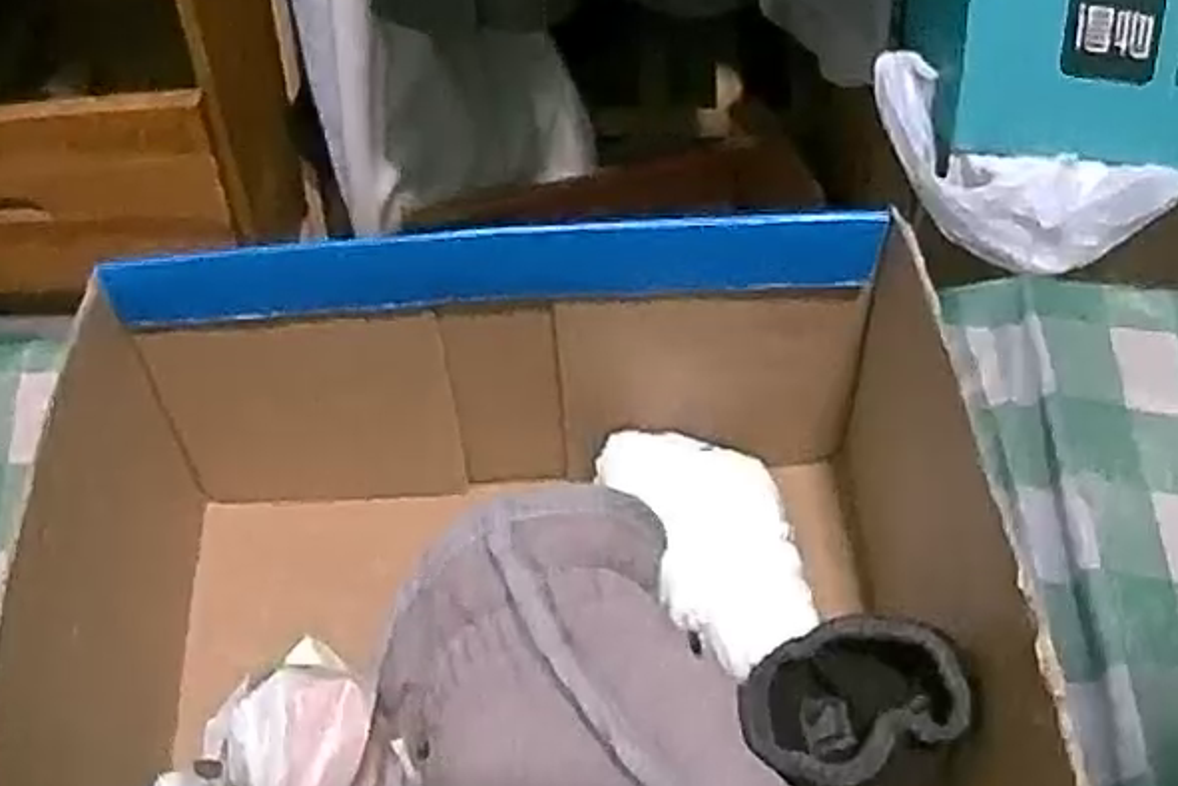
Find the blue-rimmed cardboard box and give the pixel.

<495, 262>

